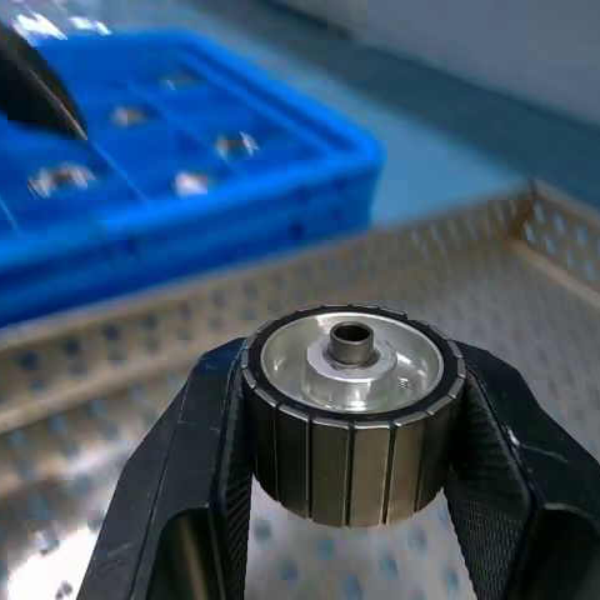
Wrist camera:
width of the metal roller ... 3.0 cm.
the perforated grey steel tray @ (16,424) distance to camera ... 18.3 cm.
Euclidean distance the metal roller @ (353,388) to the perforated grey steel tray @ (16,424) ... 15.9 cm.
